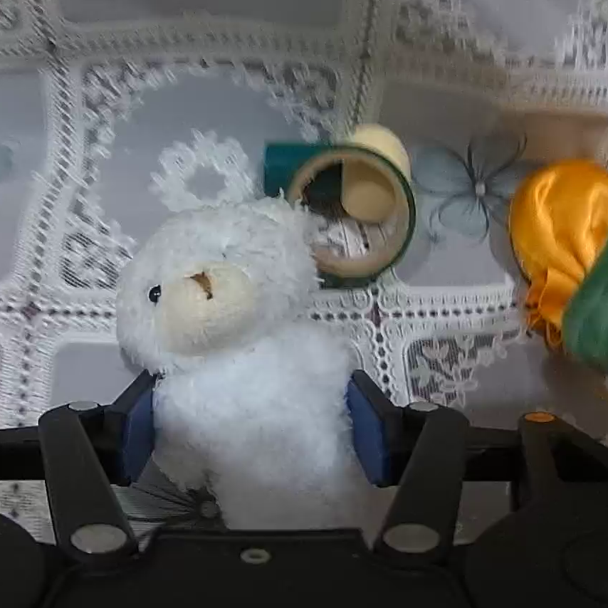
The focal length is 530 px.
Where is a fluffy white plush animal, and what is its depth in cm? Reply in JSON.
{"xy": [250, 412], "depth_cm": 12.3}
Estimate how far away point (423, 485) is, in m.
0.07
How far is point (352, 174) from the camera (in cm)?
20.0
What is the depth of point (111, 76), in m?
0.21
